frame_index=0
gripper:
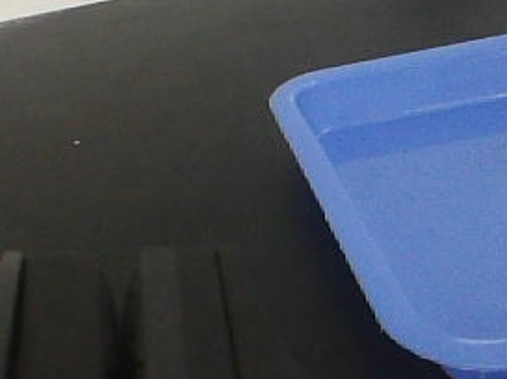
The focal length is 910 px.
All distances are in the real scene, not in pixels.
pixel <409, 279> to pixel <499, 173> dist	0.09 m.
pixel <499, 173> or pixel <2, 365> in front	Pixel <2, 365>.
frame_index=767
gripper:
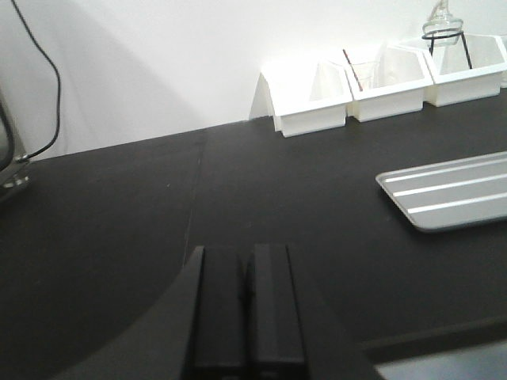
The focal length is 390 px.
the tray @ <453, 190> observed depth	0.49 m.
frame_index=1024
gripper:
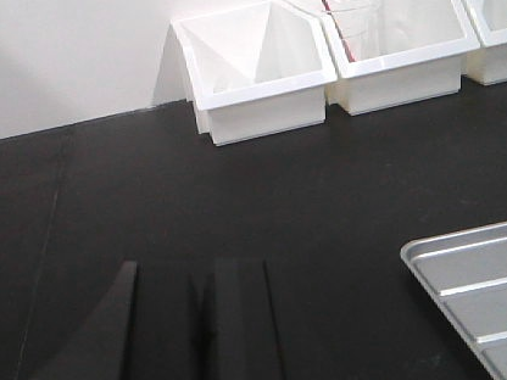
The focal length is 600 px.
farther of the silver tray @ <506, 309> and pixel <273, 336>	The silver tray @ <506, 309>.
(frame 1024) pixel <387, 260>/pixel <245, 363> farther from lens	Pixel <387, 260>.
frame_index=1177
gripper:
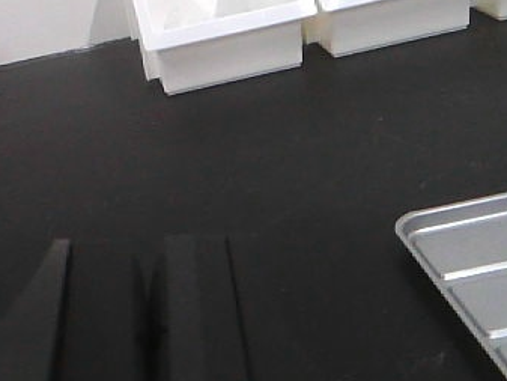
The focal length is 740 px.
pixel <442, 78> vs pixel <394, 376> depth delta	0.27 m.
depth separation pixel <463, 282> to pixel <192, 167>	0.15 m.
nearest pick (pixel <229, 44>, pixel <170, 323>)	Pixel <170, 323>.
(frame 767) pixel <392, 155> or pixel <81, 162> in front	Pixel <392, 155>.
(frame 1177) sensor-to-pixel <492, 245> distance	0.42 m.
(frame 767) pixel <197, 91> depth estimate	0.97 m.
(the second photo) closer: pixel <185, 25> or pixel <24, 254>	Pixel <24, 254>.
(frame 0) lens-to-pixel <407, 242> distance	0.44 m.
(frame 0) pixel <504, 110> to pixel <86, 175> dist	0.24 m.
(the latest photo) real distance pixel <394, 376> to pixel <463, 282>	0.07 m.
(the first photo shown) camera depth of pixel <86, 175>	0.53 m.
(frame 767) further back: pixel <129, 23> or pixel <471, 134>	Pixel <129, 23>.
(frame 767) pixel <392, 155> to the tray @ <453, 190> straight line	0.15 m.
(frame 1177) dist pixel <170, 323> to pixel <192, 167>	0.45 m.
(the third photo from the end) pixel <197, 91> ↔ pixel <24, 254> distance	0.56 m.
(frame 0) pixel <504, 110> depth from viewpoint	0.53 m.
